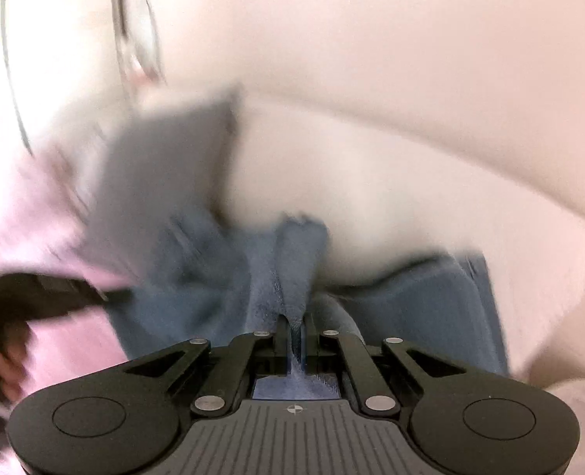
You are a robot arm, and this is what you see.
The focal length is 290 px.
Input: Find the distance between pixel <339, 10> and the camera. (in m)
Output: 0.440 m
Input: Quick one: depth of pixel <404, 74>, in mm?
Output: 420 mm
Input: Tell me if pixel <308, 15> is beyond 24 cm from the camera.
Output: yep
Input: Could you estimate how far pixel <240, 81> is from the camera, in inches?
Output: 30.1 in
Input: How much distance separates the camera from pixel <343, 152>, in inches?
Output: 15.5 in
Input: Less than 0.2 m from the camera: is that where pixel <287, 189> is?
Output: nope
